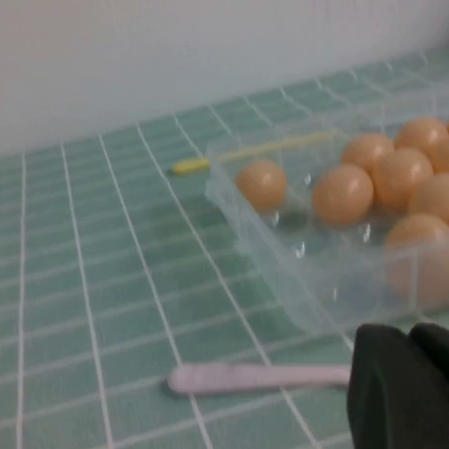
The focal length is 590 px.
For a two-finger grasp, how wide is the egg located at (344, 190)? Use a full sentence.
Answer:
The real width of the egg located at (344, 190) is roughly 4.5 cm.
